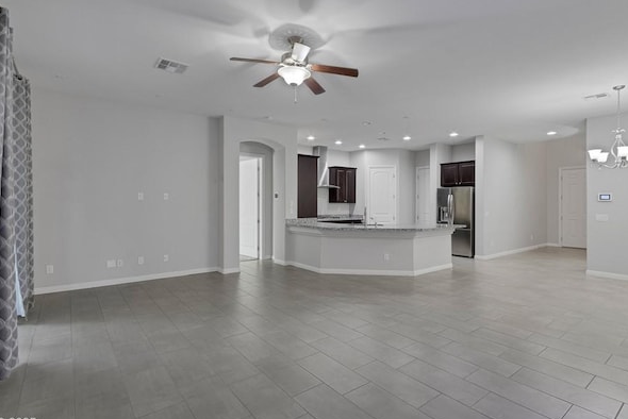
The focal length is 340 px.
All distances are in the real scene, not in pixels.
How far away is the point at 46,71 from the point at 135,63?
123cm

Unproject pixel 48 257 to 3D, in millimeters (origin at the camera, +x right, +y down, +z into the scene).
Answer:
(-3795, 692, 4875)

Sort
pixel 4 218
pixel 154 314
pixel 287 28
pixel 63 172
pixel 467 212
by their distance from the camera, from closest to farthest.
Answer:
1. pixel 4 218
2. pixel 287 28
3. pixel 154 314
4. pixel 63 172
5. pixel 467 212

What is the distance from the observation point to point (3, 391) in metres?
2.40

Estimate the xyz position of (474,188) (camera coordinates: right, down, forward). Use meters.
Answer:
(3.97, -0.52, 8.33)

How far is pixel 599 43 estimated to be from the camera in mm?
3237

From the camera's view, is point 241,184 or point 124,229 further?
point 241,184

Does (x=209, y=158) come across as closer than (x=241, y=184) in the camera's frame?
Yes

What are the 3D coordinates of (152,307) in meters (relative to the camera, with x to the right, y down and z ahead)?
(-2.01, 1.23, 4.25)

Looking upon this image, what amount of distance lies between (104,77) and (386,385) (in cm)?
467

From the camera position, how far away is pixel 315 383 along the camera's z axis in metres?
2.49

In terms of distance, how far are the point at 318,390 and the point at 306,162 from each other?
6296 mm

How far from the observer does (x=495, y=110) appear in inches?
226

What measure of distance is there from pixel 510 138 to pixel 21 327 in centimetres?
983

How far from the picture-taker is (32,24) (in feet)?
9.91

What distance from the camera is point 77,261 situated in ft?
16.7

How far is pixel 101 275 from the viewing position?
5308 mm

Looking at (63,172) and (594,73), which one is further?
(63,172)

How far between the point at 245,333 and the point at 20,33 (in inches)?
139

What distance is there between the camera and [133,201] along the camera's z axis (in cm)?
556

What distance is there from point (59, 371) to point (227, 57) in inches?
130

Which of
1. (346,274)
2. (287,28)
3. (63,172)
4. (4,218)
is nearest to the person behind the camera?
(4,218)

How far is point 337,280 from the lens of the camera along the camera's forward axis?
5752 mm
